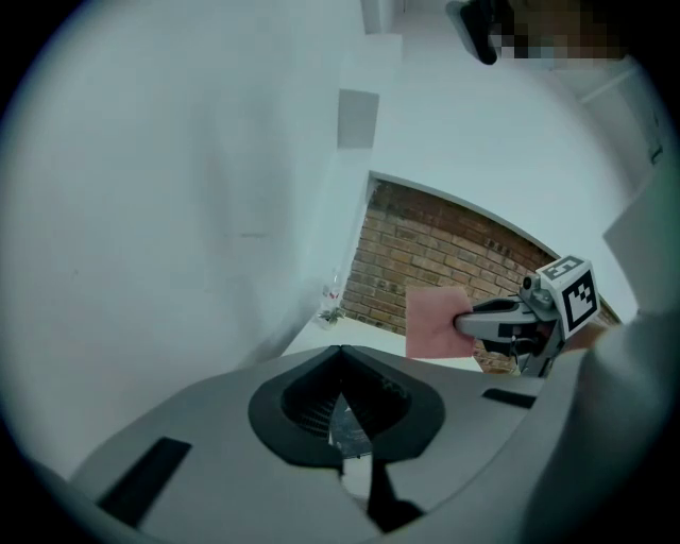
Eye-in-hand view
How do the cloth at (x=434, y=323) and the surface at (x=449, y=275) compare, which is closer to the camera?
1: the surface at (x=449, y=275) 2: the cloth at (x=434, y=323)
Answer: 2: the cloth at (x=434, y=323)
What's the camera depth reading for the surface at (x=367, y=136)?
1: 0.19m 2: 0.37m 3: 0.52m 4: 0.26m
Answer: 3: 0.52m
Which object, the surface at (x=396, y=309) or the surface at (x=385, y=130), has more distance to the camera?
1: the surface at (x=385, y=130) 2: the surface at (x=396, y=309)
Answer: 2: the surface at (x=396, y=309)
What's the z-distance of the surface at (x=459, y=208) from the camera?
1: 1.11m 2: 0.71m 3: 0.46m 4: 0.30m
Answer: 2: 0.71m
How far back from the lens is the surface at (x=233, y=224)?
1: 2.52m 2: 0.26m 3: 1.18m 4: 0.55m
Answer: 2: 0.26m
Estimate depth: the surface at (x=259, y=230).
1: 0.16m 2: 0.08m 3: 0.70m 4: 0.33m
Answer: 4: 0.33m
